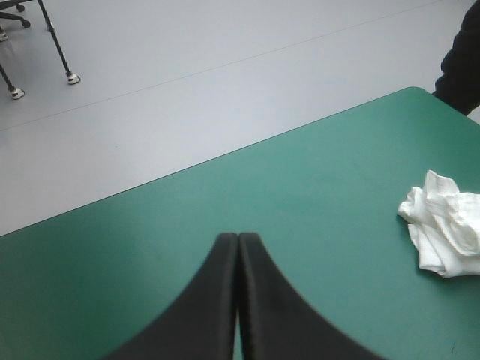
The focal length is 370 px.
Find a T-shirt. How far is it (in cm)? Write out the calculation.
Position in the image: (446, 232)
Edges: (439, 175), (439, 274)
Span in pixels = 274 − 175 = 99 px
Real span ≈ 17.2 cm
Depth = focal length × real span ÷ span in pixels = 370 × 17.2 ÷ 99 = 64.3 cm
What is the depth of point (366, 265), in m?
0.61
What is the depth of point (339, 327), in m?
0.54
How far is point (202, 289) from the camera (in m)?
0.08
